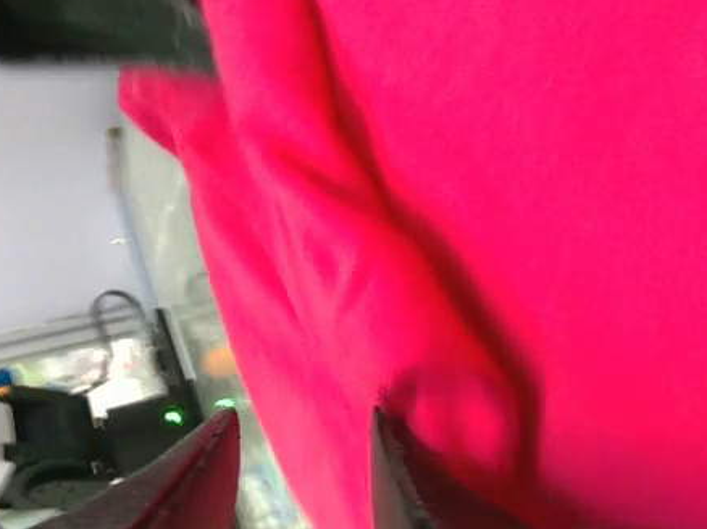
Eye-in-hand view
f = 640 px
The red cloth at column 512, row 202 sideways from the fingers: how far? Give it in cm. Format: JSON Positive means right.
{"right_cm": 3.6}
